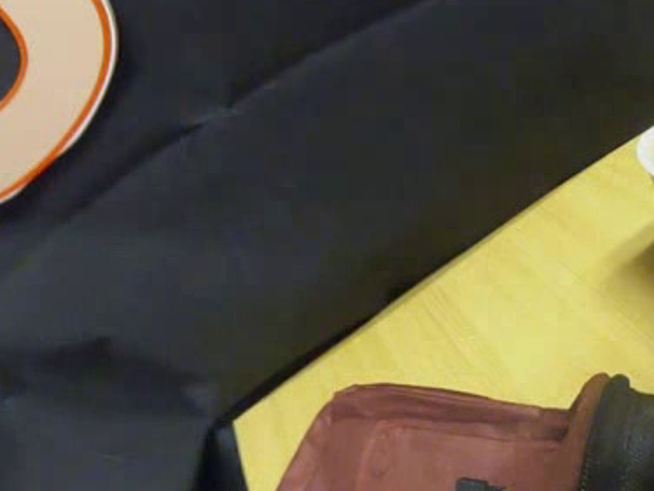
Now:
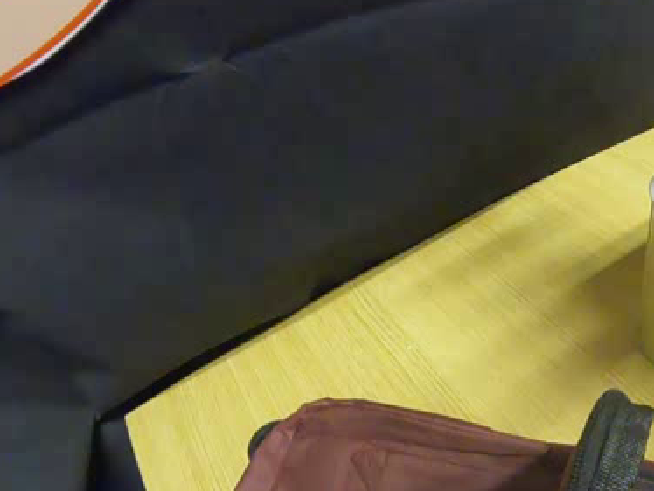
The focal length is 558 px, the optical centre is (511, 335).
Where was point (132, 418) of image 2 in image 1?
[239, 423]
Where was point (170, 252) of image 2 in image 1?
[236, 273]
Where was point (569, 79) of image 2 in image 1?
[582, 57]
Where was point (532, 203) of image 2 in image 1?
[590, 183]
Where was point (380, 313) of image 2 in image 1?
[449, 307]
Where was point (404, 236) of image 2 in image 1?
[464, 233]
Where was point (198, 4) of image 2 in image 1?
[187, 69]
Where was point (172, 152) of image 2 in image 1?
[210, 190]
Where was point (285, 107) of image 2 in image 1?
[298, 136]
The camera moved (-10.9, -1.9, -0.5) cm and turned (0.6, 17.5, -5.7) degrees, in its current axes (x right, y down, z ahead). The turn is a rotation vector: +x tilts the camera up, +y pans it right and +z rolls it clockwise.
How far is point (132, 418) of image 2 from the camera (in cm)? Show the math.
Match in image 1: (239, 423)
Lens distortion: too large to triangulate
Depth: about 49.8 cm
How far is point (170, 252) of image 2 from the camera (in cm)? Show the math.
Match in image 1: (236, 273)
Lens distortion: too large to triangulate
Depth: about 38.6 cm
